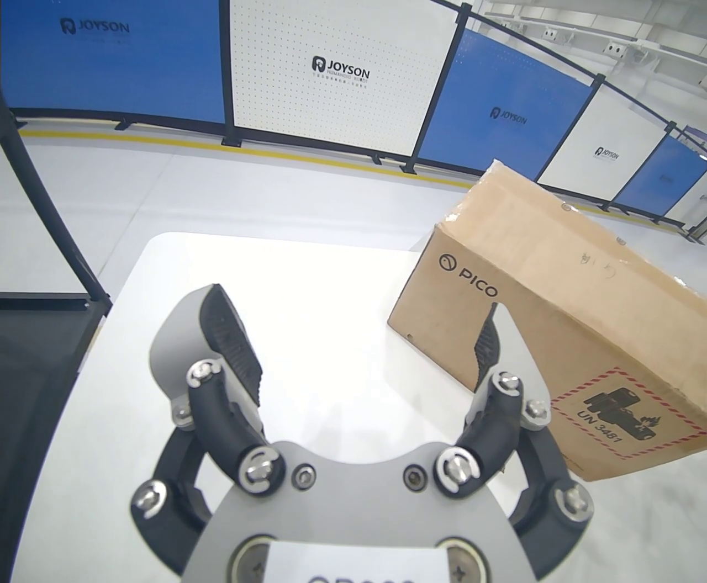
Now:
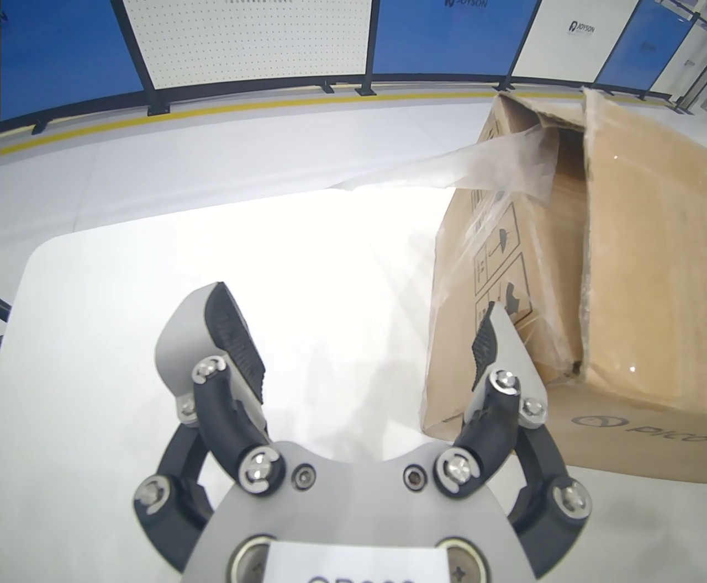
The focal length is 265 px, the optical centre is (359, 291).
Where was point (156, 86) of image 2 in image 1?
[236, 123]
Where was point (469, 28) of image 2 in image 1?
[507, 138]
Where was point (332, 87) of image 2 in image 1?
[381, 160]
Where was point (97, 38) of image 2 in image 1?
[200, 72]
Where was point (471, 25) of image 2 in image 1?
[510, 136]
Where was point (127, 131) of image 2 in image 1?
[201, 152]
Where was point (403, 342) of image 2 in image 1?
[424, 376]
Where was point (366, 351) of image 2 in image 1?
[396, 375]
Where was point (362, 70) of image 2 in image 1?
[409, 153]
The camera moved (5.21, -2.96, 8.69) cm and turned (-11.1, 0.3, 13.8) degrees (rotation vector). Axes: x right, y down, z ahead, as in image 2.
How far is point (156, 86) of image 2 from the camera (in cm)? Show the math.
Match in image 1: (236, 123)
Lens distortion: too large to triangulate
Depth ≈ 154.1 cm
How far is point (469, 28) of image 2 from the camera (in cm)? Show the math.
Match in image 1: (507, 138)
Lens distortion: too large to triangulate
Depth ≈ 194.0 cm
